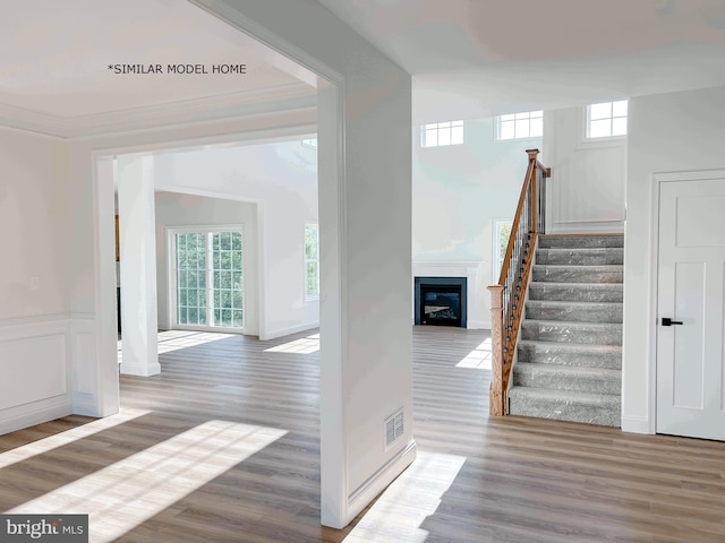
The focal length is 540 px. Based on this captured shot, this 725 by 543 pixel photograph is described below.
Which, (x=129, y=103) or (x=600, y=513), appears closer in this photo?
(x=600, y=513)

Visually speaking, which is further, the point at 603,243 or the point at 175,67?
the point at 603,243

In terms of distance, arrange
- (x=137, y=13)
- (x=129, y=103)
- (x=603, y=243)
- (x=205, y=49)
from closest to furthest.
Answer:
(x=137, y=13), (x=205, y=49), (x=129, y=103), (x=603, y=243)

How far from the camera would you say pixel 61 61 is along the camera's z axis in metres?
3.33

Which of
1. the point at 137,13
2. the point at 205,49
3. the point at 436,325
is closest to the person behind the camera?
the point at 137,13

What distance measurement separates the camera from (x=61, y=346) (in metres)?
4.87

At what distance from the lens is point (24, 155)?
459cm

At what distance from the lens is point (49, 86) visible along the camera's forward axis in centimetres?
384

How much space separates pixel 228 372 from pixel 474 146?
20.1 feet

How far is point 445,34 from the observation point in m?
2.99

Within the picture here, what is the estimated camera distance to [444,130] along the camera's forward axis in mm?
10312

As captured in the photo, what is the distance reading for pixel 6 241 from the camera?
445 centimetres

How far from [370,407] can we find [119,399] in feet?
10.3

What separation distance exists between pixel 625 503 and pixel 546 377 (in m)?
1.86

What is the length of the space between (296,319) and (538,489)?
6882mm

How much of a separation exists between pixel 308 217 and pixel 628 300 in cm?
681

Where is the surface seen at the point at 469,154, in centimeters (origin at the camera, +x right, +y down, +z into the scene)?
(197, -216, 999)

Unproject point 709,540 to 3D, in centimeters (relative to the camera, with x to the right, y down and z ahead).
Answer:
(171, 133, 268)

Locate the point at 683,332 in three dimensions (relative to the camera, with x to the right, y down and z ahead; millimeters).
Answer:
(2473, 467, 4184)

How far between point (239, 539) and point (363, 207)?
1.84 metres

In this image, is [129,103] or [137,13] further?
[129,103]

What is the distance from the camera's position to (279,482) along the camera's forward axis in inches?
133

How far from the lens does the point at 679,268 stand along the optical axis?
13.7 feet
